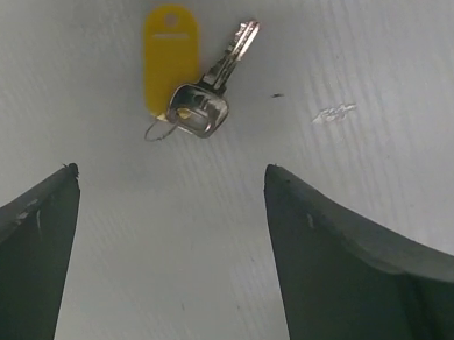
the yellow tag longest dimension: 3.6 centimeters
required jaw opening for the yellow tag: 2.2 centimeters
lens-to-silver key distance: 19.3 centimeters
